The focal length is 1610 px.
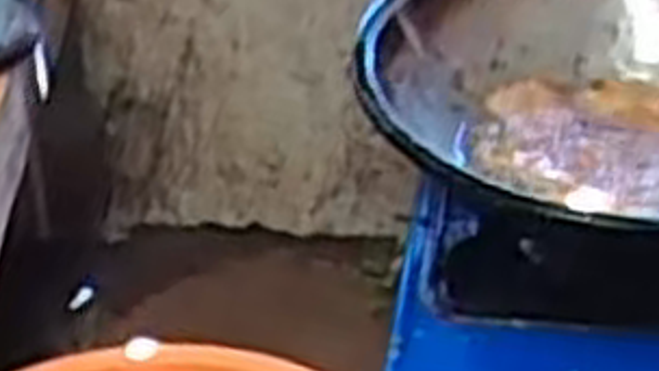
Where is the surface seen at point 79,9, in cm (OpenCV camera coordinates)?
(-17.8, -12.5, 119.2)

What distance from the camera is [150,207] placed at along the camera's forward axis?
4.194 feet

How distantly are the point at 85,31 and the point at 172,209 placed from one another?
0.522 ft

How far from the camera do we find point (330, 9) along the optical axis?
118.8 centimetres

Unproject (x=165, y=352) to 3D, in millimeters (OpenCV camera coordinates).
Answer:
(-89, 91, 893)

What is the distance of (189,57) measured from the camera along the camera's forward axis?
1.234m

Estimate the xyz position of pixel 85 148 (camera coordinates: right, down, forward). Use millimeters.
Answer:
(-183, -27, 1249)

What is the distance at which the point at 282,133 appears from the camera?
4.093ft

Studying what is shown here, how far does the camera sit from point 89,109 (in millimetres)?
1238

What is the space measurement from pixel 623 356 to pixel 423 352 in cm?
11.2

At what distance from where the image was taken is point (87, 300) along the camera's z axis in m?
1.139

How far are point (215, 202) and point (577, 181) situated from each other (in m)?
0.427

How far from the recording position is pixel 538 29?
105.5 centimetres

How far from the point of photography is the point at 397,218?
50.04 inches

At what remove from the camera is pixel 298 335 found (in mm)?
1138
